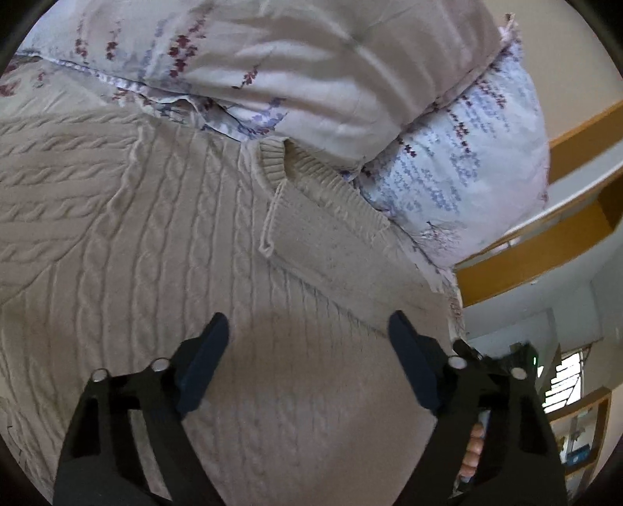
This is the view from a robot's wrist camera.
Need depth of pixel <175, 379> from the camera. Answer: 6.5cm
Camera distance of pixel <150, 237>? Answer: 11.1cm
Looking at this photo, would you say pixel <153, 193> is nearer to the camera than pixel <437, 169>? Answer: yep
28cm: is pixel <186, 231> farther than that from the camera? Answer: nope
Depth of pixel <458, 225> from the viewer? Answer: 36.5cm
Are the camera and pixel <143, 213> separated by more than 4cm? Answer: yep
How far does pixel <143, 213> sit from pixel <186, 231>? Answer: 2.9cm
